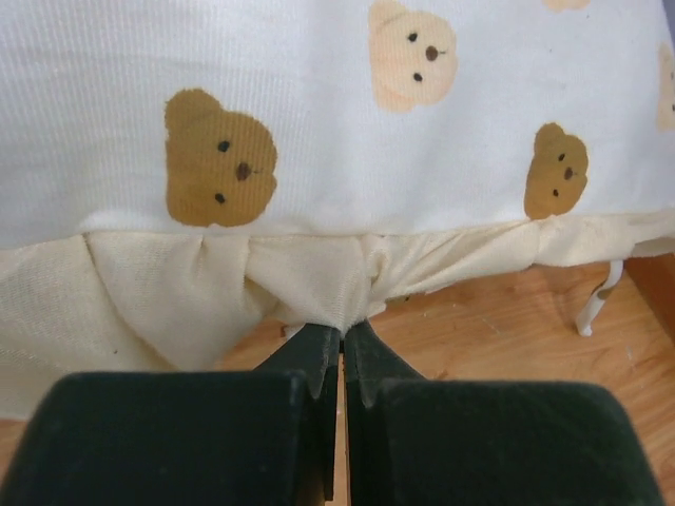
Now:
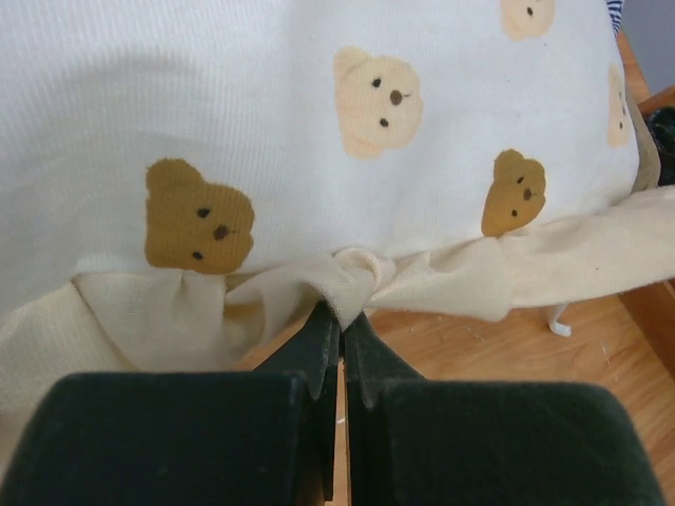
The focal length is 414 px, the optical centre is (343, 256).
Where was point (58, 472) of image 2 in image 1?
on the gripper
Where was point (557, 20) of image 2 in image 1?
out of view
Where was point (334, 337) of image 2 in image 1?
on the gripper
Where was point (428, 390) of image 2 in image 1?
on the gripper
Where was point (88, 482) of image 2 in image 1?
on the gripper
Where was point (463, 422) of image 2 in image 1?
on the gripper
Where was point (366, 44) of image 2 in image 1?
out of view
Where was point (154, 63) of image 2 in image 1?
out of view
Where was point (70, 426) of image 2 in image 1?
on the gripper
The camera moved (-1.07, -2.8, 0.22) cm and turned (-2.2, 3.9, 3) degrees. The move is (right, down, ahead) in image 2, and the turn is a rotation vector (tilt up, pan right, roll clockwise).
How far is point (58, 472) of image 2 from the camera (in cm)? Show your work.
In image 1: it moves with the camera, so can't triangulate
Depth: about 3.0 cm
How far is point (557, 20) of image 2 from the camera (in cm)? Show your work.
In image 1: out of view, so can't triangulate
Depth: about 17.5 cm
